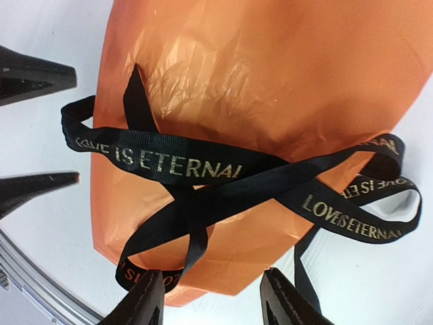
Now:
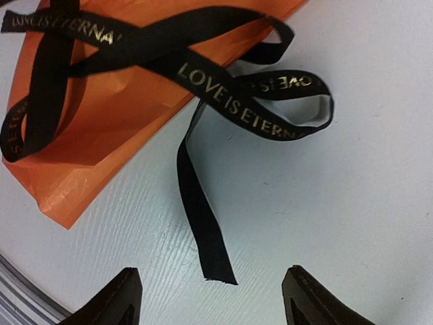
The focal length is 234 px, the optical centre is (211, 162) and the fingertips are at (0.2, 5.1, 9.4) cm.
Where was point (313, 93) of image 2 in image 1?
[405, 188]
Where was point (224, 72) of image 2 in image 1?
[342, 197]
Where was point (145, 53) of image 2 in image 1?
[278, 187]
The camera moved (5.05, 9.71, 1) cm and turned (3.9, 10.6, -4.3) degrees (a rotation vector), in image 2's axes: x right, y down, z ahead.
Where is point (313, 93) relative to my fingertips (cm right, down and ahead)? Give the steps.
In image 1: (405, 188)
Lens distortion: too large to triangulate
Depth ≈ 16.6 cm
Right of the camera ≈ 8.0 cm
Down from the camera ≈ -5.4 cm
From the fingertips = (right, down, depth) - fingertips = (8.0, -5.4, 16.6) - (0.2, 5.1, 9.4) = (7.8, -10.5, 7.2) cm
Between the fingers? no
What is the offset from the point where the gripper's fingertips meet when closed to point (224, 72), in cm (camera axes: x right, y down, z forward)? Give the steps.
In image 1: (342, 197)
Lens distortion: significant, but it mostly cancels in the depth
With the camera's turn undone = (342, 197) rotated by (-3.9, -10.6, 4.3) degrees = (288, 218)
Parallax in y = 218 - 72 = 146 px
Pixels from centre = 218 - 162 = 56 px
Depth = (focal length · move down - pixels from centre · move ahead) / parallax = (234 · 9.71 - 56 · 1) / 146 = (2272.14 - 56) / 146 = 2216.14 / 146 = 15.2 cm
Right of the camera ≈ 0.9 cm
Down from the camera ≈ -6.2 cm
From the fingertips = (right, down, depth) - fingertips = (0.9, -6.2, 15.2) - (0.2, 5.1, 9.4) = (0.7, -11.3, 5.8) cm
Between the fingers? no
